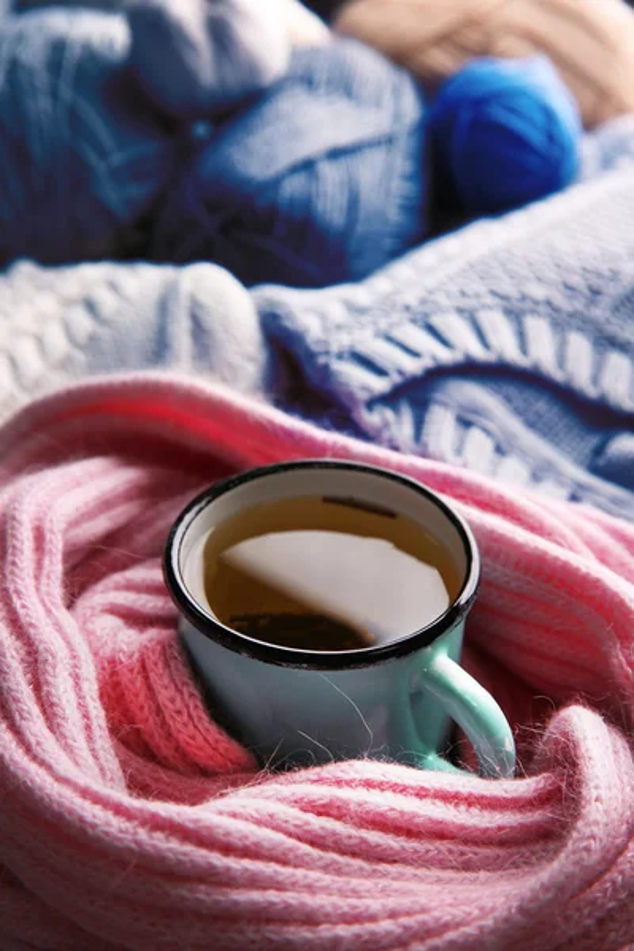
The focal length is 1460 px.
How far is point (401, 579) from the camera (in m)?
0.411
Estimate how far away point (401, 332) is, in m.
0.532
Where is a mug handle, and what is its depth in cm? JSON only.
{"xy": [469, 717], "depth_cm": 36.6}
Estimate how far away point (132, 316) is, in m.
0.541
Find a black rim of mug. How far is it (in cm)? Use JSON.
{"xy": [294, 653], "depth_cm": 35.6}
